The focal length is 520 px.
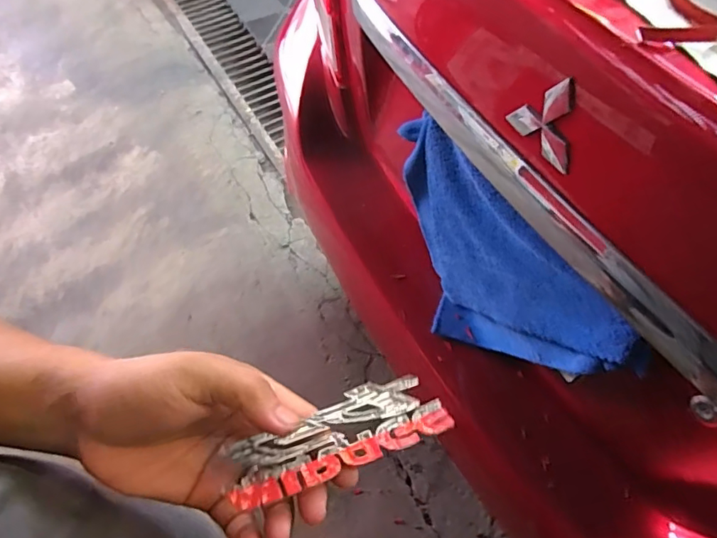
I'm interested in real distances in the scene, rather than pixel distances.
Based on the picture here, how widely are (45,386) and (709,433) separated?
64.8 cm

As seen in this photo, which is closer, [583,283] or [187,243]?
[583,283]

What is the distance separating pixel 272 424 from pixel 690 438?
55.2cm

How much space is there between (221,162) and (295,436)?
69.89 inches

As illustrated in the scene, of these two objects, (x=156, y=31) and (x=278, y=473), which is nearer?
(x=278, y=473)

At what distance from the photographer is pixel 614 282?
23.16 inches

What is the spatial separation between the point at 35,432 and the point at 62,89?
7.790 ft

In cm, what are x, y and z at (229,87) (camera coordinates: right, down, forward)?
(-56.2, -78.1, 223.1)

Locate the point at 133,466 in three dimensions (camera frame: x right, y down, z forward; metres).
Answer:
(-0.128, 0.111, 0.289)

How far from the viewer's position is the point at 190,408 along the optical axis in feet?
0.893

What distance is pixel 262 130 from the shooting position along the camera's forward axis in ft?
6.861

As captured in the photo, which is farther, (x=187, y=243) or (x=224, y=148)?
(x=224, y=148)

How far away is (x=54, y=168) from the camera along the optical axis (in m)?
1.938

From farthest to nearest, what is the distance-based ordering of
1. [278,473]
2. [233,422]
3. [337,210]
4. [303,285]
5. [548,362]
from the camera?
[303,285]
[337,210]
[548,362]
[233,422]
[278,473]

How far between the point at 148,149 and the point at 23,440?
6.092ft

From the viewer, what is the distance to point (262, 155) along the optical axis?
6.545 feet

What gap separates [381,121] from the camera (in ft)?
3.216

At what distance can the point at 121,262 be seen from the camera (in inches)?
62.15

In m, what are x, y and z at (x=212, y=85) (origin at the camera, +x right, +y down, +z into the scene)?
(-0.637, -0.792, 2.232)

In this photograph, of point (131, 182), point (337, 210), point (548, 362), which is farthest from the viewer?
point (131, 182)

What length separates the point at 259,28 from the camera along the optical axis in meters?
2.488

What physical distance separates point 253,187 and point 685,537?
5.224 ft

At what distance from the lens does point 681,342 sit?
55.3cm
